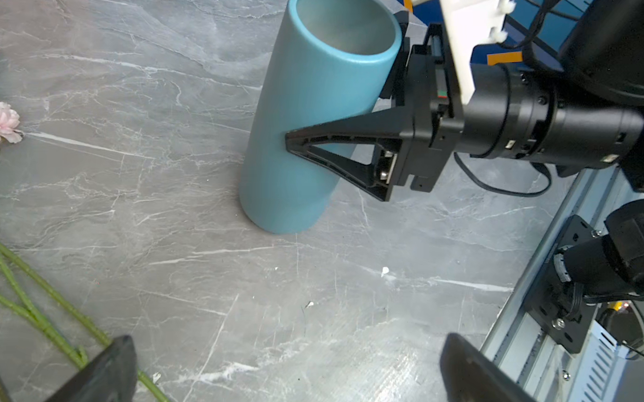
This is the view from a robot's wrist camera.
[request] What's the distance from my viewpoint to pixel [317, 199] (centimetres)? No need to be exact. Answer in JSON.
[reply] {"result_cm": 29}
[request] How much deeper does pixel [224, 39] sit in the image than pixel [60, 276] (centimetres)? No need to be exact. Answer in JSON.
[reply] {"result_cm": 19}
[request] In terms of depth, which comes first from the camera: pixel [58, 249] or pixel [184, 94]? Answer in JSON.
[reply] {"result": "pixel [58, 249]"}
[request] What is the Euclidean distance between pixel [588, 249] and pixel [184, 94] (centimetres)? No need to be exact. Answer in JSON.
[reply] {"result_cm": 54}
[request] Depth reading at pixel [137, 4] (centimetres)? No need to be exact. Answer in JSON.
[reply] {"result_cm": 43}
[request] Distance of pixel [588, 249] from the lens (centimetres)? No need to be exact. Answer in JSON.
[reply] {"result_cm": 43}
[request] For the log: distance between pixel [224, 39] and pixel [137, 4] (centimetres)? No need to be exact. Answer in JSON.
[reply] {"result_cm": 14}
